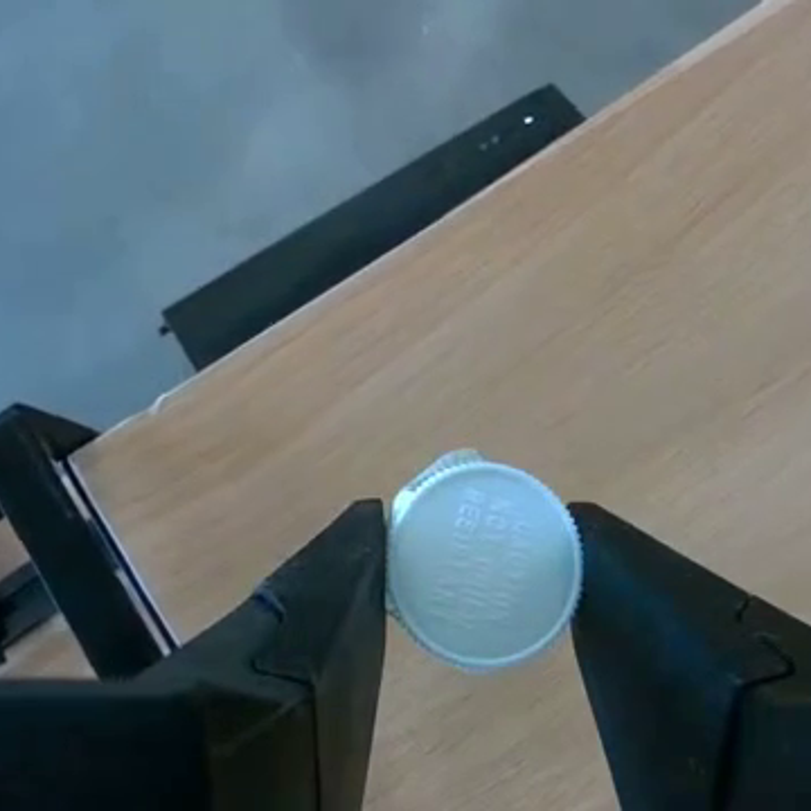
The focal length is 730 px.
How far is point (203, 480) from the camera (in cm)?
15.8
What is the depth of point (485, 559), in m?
0.092
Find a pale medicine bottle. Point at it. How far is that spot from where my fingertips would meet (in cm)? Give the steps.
Where the fingertips would meet: at (489, 539), depth ≈ 11.0 cm
Pale medicine bottle: at (483, 566), depth ≈ 9.2 cm
Forward = object depth - fingertip depth = 9.2 - 11.0 = -1.8 cm
Right of the fingertips ≈ -0.2 cm
Down from the fingertips ≈ 0.0 cm
Total distance = √(forward² + right² + down²) = √((-1.8)² + (-0.2)² + 0.0²) = 1.8 cm
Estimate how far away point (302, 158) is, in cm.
101.5
